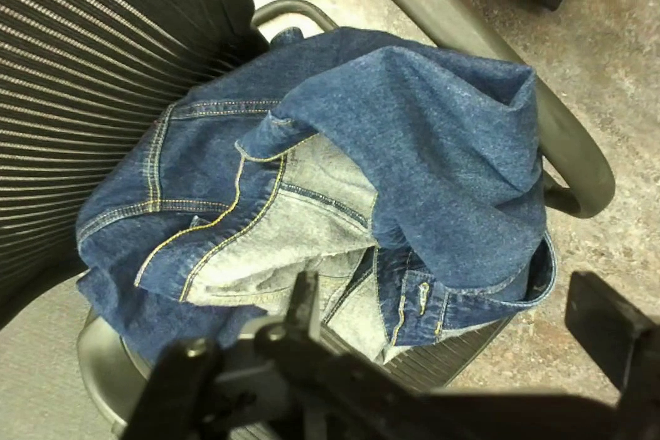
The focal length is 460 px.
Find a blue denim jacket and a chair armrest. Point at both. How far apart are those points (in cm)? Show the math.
Blue denim jacket: pixel (450, 144), depth ≈ 29.3 cm
Chair armrest: pixel (581, 181), depth ≈ 32.6 cm
Difference in the image plane ≈ 10.2 cm
Depth difference = 32.6 - 29.3 = 3.3 cm
Distance = √(difference in the image plane² + depth difference²) = √(10.2² + 3.3²) = 10.7 cm
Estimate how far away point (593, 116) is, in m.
0.93
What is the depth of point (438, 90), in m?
0.28
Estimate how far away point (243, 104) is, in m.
0.39
